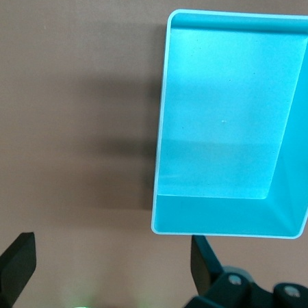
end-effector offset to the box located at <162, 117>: 0.052 meters right, 0.074 meters up and 0.200 meters forward
